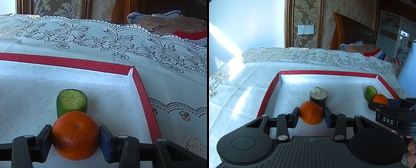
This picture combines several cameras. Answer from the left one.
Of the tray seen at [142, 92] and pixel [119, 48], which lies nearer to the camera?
The tray seen at [142, 92].

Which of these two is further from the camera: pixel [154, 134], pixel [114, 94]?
Pixel [114, 94].

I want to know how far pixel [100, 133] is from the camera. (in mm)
~131 millimeters.

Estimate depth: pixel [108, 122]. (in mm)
~197 millimeters.

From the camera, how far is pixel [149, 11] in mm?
~1147 millimeters.

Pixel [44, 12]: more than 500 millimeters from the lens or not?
Yes.

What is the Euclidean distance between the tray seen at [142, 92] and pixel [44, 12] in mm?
~768 millimeters.

